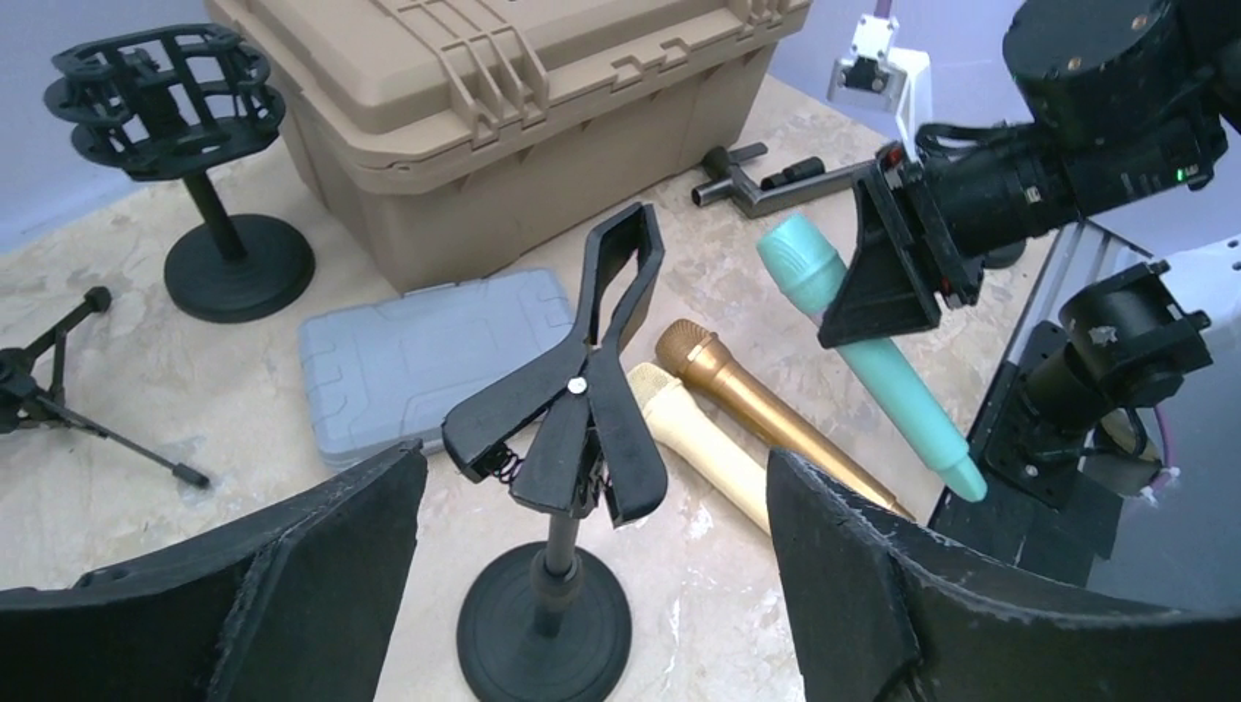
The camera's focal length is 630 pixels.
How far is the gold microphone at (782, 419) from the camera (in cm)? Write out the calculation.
Physical size ≈ 23.0 cm
Edges: (664, 331), (911, 514)
Size in pixels = √((911 − 664)² + (514 − 331)²) = 307 px
Depth = focal length × physical size / size in pixels = 630 × 23.0 / 307 = 47.2 cm
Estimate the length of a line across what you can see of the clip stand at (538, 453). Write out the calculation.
Physical size ≈ 4.5 cm
Edges: (450, 455), (658, 452)
Size in pixels = √((658 − 450)² + (455 − 452)²) = 208 px
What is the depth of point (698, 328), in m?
0.507
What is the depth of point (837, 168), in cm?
67.6
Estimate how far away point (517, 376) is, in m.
0.140
